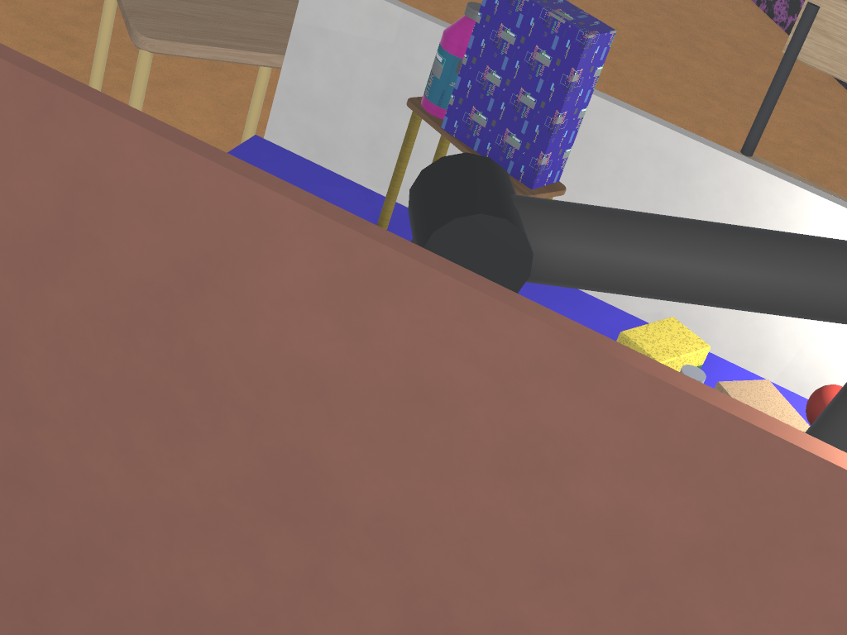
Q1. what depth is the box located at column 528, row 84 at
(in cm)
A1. 188cm.

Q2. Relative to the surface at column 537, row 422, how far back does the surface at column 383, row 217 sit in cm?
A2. 103cm.

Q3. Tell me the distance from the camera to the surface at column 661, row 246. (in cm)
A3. 141cm.

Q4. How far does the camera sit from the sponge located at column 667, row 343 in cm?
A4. 201cm.

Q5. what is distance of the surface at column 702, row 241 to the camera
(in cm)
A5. 141cm.

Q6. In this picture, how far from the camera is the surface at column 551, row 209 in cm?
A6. 140cm.

